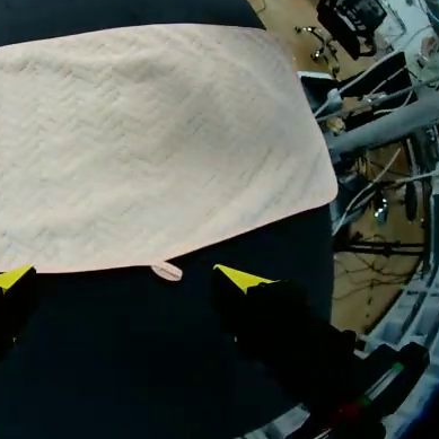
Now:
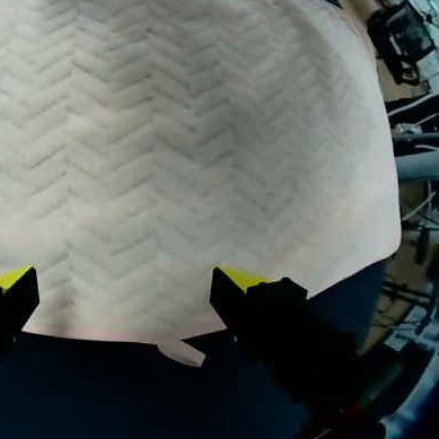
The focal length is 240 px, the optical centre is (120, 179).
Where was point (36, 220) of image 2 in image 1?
[74, 206]
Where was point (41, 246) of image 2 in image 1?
[79, 220]
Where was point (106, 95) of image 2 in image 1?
[100, 136]
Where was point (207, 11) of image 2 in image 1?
[150, 73]
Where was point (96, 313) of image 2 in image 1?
[114, 253]
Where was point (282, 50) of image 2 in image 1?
[202, 85]
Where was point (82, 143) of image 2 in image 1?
[93, 163]
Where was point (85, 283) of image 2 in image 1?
[105, 236]
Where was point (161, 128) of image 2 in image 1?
[132, 149]
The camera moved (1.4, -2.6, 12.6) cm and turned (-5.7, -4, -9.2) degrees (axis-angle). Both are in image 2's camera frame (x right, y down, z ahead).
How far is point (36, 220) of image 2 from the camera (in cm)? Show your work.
Same point in image 1: (74, 206)
Lens distortion: too large to triangulate
Depth by eye ≈ 13.0 cm
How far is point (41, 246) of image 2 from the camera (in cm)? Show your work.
Same point in image 1: (79, 220)
Lens distortion: too large to triangulate
Depth by eye ≈ 12.8 cm
